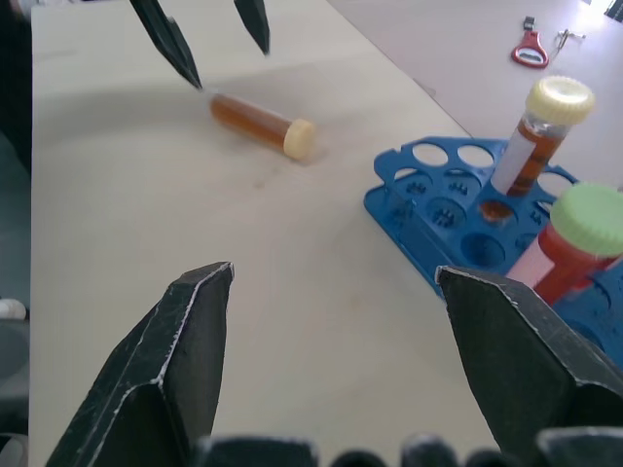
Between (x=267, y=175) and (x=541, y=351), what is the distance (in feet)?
0.932

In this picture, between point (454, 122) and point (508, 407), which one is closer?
point (508, 407)

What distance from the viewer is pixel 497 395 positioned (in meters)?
0.075

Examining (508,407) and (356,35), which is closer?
(508,407)

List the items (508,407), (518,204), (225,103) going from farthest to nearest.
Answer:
1. (225,103)
2. (518,204)
3. (508,407)

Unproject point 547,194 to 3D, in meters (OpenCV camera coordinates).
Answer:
(0.171, -0.028, 0.269)

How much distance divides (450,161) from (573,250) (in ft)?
0.439

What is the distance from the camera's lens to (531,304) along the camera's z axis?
7.0 centimetres

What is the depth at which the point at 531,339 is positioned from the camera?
0.065m

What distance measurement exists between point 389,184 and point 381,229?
0.044 metres

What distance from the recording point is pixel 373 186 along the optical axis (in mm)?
331

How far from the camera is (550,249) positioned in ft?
0.589

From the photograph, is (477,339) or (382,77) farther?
(382,77)

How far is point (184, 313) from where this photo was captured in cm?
6.8

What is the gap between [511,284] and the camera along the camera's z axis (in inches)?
3.00

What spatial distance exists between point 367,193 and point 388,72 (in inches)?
8.35

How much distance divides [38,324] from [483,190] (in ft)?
1.025

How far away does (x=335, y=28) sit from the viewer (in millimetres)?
513

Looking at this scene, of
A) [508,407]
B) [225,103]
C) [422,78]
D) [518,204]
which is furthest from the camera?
[422,78]

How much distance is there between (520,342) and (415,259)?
214 mm

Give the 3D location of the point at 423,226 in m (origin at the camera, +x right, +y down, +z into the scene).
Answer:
(0.079, -0.005, 0.256)

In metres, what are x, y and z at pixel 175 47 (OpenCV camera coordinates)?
(-0.095, -0.135, 0.276)

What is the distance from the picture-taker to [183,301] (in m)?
0.072
